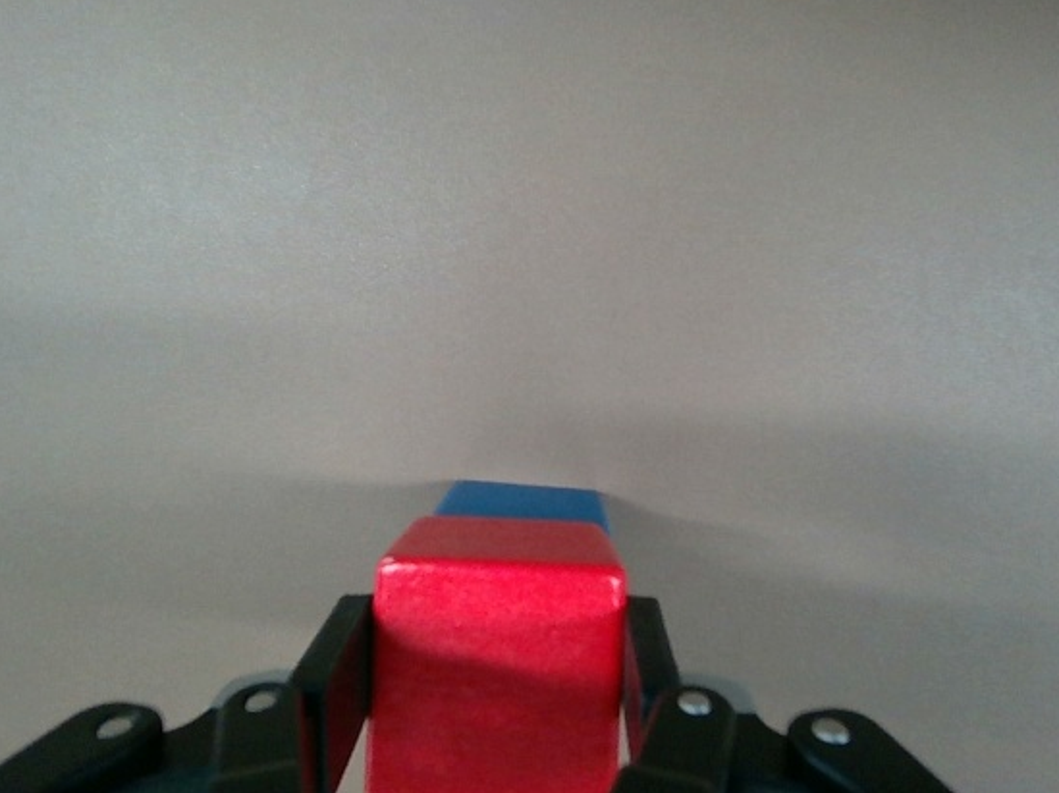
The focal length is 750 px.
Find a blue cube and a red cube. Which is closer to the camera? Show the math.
Blue cube: at (527, 502), depth ≈ 22.7 cm
Red cube: at (500, 683), depth ≈ 14.6 cm
Compare the depths: 14.6 < 22.7
Closer to the camera: red cube
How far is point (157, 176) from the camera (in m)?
0.240
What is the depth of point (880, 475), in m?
0.238
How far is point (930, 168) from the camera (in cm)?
23.3
